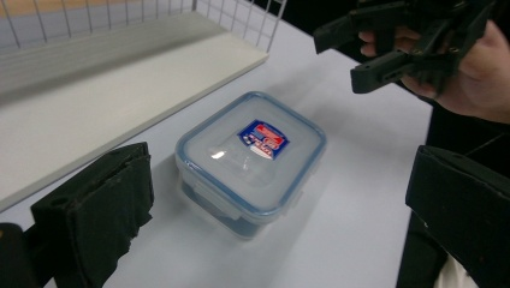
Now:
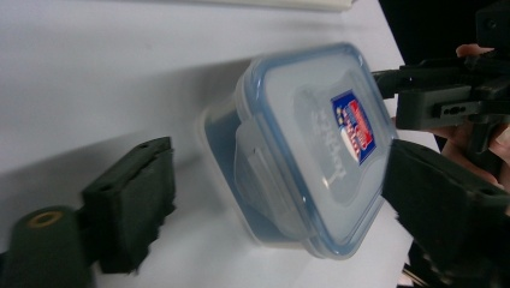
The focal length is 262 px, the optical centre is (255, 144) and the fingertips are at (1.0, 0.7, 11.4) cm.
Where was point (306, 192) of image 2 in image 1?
[230, 191]
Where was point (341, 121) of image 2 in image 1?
[249, 142]
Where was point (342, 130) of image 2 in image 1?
[251, 146]
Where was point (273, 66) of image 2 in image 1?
[189, 139]
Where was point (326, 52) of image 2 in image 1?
[228, 109]
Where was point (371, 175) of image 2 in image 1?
[287, 162]
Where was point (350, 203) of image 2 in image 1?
[270, 184]
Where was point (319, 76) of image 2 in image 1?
[224, 126]
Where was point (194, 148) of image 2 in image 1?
[180, 201]
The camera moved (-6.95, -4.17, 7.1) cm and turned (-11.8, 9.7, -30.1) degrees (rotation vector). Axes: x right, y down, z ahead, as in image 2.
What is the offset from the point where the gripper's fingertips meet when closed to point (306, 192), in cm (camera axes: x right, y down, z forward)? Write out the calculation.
Match in image 1: (230, 191)
Lens distortion: small
Without the rotation = (230, 191) rotated by (11.8, -9.7, 30.1) degrees = (179, 109)
Shift in x = 179 - 306 = -127 px
Pixels from centre = 179 - 255 = -76 px
Depth = (focal length × move right - pixels from centre × move ahead) / shift = (262 × (-6.95) - (-76) × 7.1) / (-127) = (-1820.9 - (-539.6)) / (-127) = -1281.3 / (-127) = 10.1 cm
Right of the camera = (x - centre x) × depth / focal length = (306 - 255) × 10.1 / 262 = 2.0 cm
Down from the camera = (y - centre y) × depth / focal length = (192 - 144) × 10.1 / 262 = 1.9 cm
Offset = (right, down, depth) - fingertips = (2.0, 1.9, 10.1) - (1.0, 0.7, 11.4) = (1.0, 1.2, -1.3) cm
Would the fingertips close on that exact spot? yes
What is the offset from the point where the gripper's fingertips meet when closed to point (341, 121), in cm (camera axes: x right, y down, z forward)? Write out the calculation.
Match in image 1: (249, 142)
Lens distortion: small
Without the rotation = (249, 142) rotated by (11.8, -9.7, 30.1) degrees = (221, 74)
Shift in x = 221 - 341 = -120 px
Pixels from centre = 221 - 255 = -34 px
Depth = (focal length × move right - pixels from centre × move ahead) / shift = (262 × (-6.95) - (-34) × 7.1) / (-120) = (-1820.9 - (-241.4)) / (-120) = -1579.5 / (-120) = 13.2 cm
Right of the camera = (x - centre x) × depth / focal length = (341 - 255) × 13.2 / 262 = 4.3 cm
Down from the camera = (y - centre y) × depth / focal length = (121 - 144) × 13.2 / 262 = -1.2 cm
Offset = (right, down, depth) - fingertips = (4.3, -1.2, 13.2) - (1.0, 0.7, 11.4) = (3.3, -1.9, 1.8) cm
Would the fingertips close on that exact spot? no
